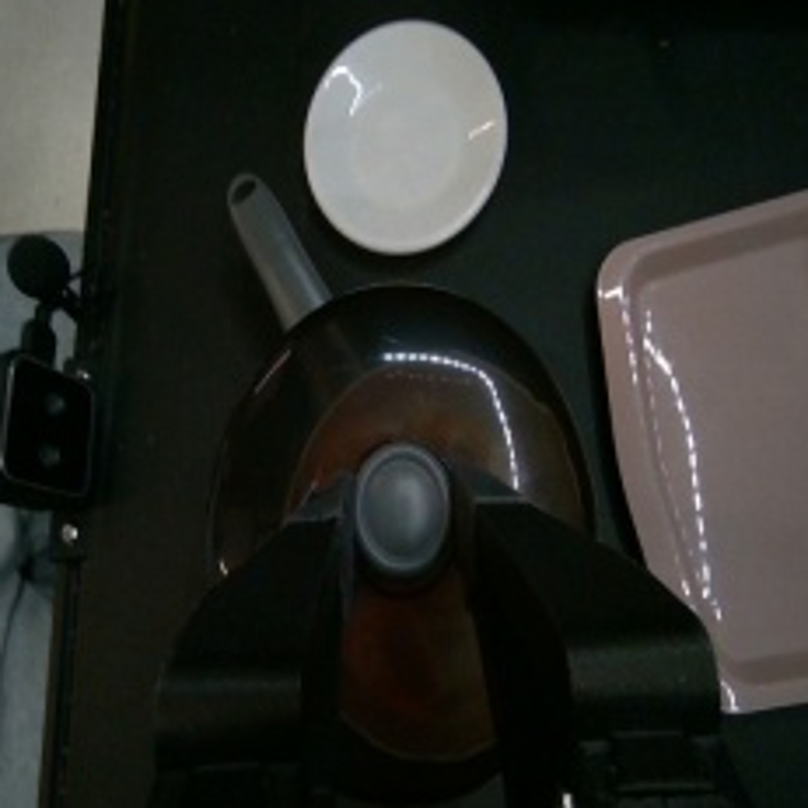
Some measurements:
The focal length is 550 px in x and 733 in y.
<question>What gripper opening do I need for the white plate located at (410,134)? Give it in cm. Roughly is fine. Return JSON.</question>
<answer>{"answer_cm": 10}</answer>
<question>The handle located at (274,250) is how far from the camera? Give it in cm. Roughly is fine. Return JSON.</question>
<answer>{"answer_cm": 25}</answer>
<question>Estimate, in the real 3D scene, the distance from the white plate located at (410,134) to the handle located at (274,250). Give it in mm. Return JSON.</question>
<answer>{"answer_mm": 94}</answer>
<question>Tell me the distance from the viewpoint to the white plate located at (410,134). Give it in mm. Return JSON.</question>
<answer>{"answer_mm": 289}</answer>
